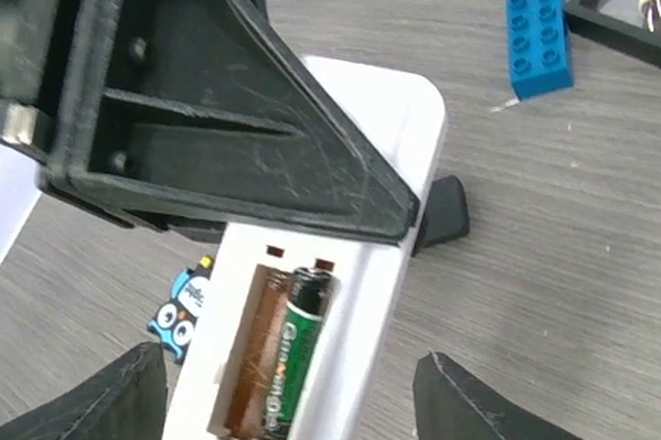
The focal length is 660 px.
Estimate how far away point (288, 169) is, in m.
0.162
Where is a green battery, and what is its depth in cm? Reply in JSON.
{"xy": [309, 282], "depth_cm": 16.5}
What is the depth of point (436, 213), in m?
0.380
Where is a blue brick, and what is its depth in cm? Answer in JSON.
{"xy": [533, 8], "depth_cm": 38.5}
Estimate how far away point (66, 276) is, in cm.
58.0
